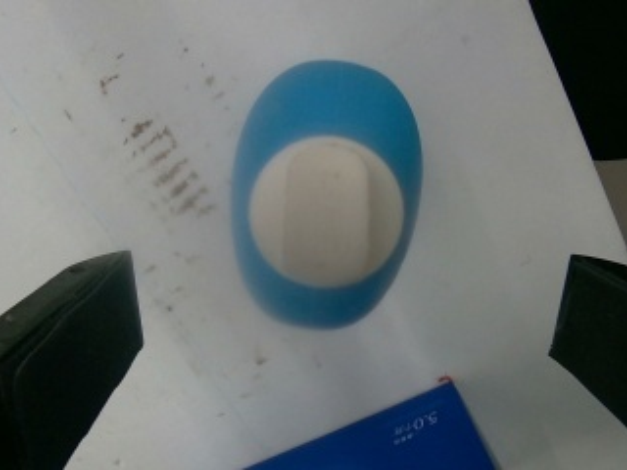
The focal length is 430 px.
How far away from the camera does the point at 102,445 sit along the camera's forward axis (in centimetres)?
33.6

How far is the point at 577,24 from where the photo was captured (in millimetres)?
271

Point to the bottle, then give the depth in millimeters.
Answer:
(328,230), 90 millimeters

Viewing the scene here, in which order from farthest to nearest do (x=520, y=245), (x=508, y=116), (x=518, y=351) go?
(x=518, y=351), (x=520, y=245), (x=508, y=116)

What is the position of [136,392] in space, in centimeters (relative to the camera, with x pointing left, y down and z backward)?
(13.6, 12.1, -32.1)

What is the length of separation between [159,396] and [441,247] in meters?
0.24

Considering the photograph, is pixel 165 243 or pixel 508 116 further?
pixel 165 243

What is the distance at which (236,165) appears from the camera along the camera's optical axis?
0.892ft

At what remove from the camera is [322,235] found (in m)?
0.09

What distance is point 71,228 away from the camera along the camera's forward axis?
0.29 m

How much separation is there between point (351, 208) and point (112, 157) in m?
0.24

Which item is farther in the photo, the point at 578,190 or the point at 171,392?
the point at 171,392

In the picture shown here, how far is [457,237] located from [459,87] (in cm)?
9.5

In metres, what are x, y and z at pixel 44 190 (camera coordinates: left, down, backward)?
(0.183, -0.030, -0.282)

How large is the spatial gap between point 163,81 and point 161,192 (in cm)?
7.1

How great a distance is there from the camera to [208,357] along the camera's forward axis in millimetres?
312

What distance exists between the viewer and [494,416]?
319 mm

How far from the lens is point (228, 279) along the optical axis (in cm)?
29.5
